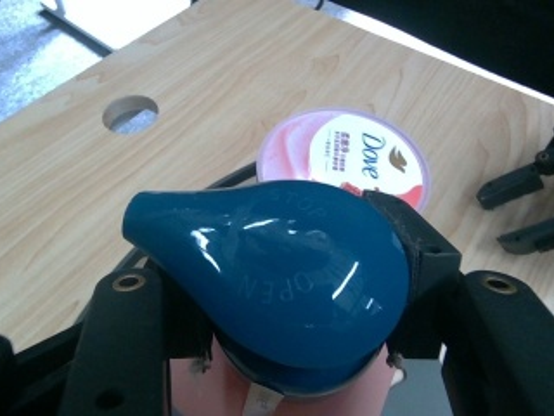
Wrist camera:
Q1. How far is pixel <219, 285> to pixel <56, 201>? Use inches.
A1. 10.3 in.

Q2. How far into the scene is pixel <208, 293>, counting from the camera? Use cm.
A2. 7.0 cm.

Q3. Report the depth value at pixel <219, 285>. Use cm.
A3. 6.9 cm.

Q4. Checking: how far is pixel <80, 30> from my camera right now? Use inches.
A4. 57.1 in.

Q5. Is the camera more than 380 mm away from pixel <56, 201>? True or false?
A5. False.

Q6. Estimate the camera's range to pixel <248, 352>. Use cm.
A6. 7.2 cm.

